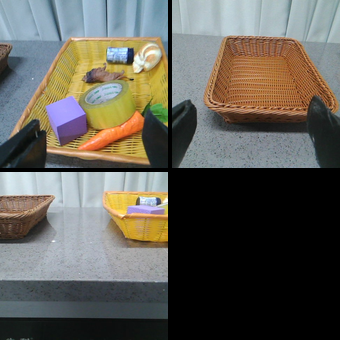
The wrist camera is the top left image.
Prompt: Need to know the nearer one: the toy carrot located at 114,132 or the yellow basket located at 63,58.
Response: toy carrot

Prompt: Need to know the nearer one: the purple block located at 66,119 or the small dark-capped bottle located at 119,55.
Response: purple block

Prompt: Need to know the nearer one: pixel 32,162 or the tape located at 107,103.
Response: pixel 32,162

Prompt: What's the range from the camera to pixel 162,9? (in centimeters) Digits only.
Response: 61.5

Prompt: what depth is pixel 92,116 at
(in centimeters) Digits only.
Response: 34.5

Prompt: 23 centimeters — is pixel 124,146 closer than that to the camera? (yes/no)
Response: No.

